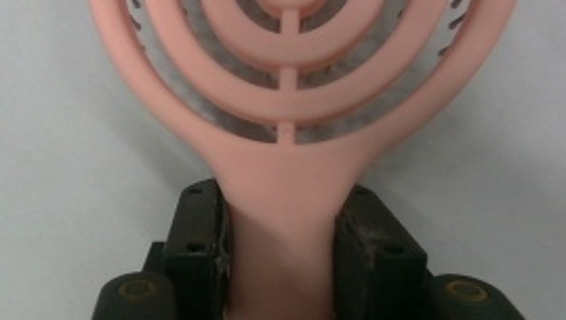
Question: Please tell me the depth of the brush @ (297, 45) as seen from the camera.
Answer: Around 2.8 in.

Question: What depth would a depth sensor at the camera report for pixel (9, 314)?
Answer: Around 4.1 in.

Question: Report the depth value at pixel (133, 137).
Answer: Around 4.2 in.

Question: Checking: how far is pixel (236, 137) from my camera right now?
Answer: Around 2.9 in.

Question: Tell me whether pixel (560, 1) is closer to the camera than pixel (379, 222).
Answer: Nope.

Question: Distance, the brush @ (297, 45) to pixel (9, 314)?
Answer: Around 3.7 in.

